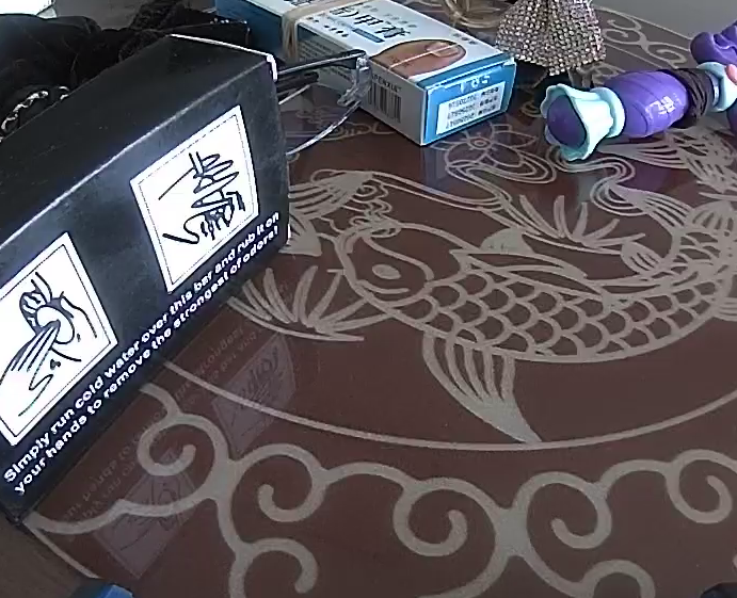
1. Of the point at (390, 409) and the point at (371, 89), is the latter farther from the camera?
Yes
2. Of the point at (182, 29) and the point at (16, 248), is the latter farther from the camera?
No
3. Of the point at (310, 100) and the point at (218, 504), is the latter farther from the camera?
No
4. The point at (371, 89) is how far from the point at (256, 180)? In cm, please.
8.3 centimetres
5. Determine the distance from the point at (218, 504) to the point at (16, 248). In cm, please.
6.3 centimetres
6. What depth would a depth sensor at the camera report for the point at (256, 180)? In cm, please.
14.8 centimetres
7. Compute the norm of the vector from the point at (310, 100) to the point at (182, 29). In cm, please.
5.7 centimetres
